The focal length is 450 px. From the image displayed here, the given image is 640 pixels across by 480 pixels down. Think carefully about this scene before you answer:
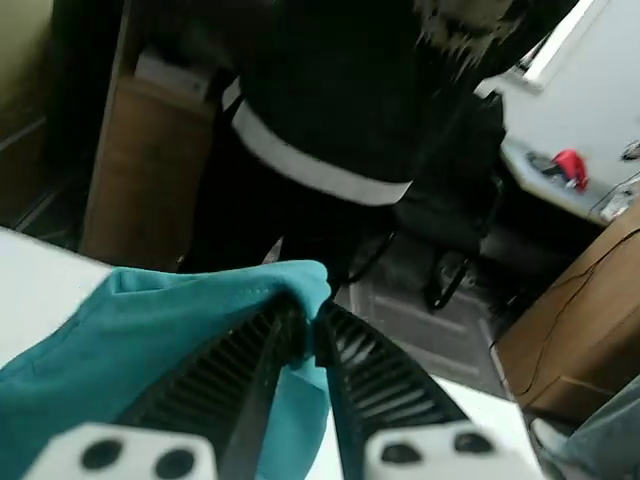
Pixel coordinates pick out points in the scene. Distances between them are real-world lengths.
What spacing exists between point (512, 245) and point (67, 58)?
1960 millimetres

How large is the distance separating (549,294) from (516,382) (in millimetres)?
395

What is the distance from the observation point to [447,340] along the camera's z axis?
6.326 ft

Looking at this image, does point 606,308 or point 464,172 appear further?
point 464,172

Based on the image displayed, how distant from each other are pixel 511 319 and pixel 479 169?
766mm

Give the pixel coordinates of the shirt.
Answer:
[151, 340]

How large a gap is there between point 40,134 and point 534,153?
214.5 cm

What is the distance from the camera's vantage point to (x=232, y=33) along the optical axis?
1007 millimetres

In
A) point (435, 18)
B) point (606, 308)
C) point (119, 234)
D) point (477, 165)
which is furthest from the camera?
point (477, 165)

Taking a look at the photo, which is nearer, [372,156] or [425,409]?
[425,409]

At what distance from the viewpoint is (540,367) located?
180.3cm

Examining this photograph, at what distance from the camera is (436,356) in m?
1.822

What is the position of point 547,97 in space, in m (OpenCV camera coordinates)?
(1.082, -0.712, 2.254)

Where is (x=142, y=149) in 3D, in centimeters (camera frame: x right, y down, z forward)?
(-48.9, -23.7, 118.1)

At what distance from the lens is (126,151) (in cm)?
118.0

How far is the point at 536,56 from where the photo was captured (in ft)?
7.116

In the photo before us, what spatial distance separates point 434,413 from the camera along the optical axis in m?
0.085

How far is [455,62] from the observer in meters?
0.698
